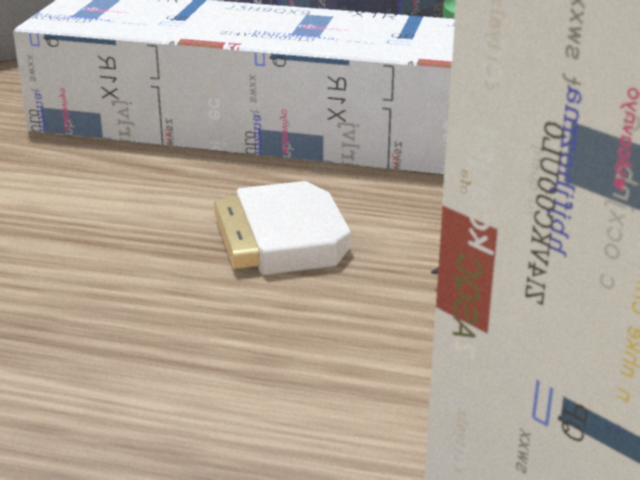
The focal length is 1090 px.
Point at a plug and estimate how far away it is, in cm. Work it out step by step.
Location: (282, 228)
Endpoints: (222, 235), (343, 220)
Span in the image = √((343 − 222)² + (235 − 220)²) = 122 px
Physical span ≈ 3.6 cm
Distance = focal length × physical span / span in the image = 1090 × 3.6 / 122 = 32.2 cm
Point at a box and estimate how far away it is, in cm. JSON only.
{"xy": [242, 79], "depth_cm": 36.9}
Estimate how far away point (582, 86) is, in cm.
14.5
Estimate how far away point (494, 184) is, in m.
0.162
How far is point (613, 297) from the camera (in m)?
0.153
